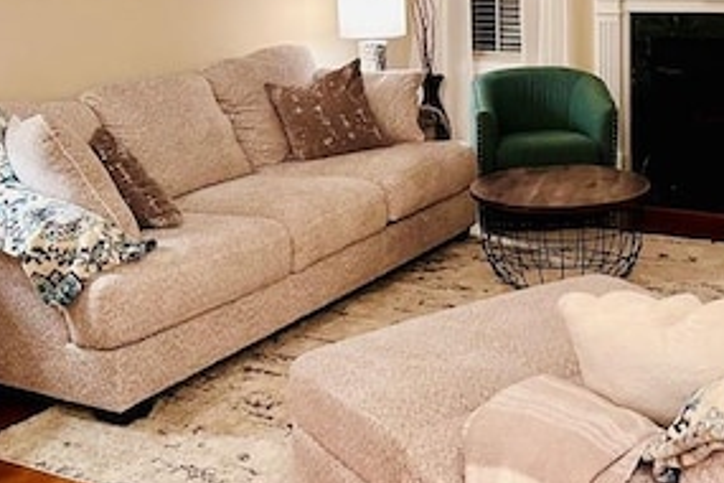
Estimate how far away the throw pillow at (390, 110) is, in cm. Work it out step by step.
Edges: (393, 69), (393, 143)
Actual size ≈ 34.5 cm
Size in pixels = 143 - 69 = 74 px
Focal length ≈ 1130 px
Distance from the camera = focal length × actual size / size in pixels = 1130 × 34.5 / 74 = 526.8 cm
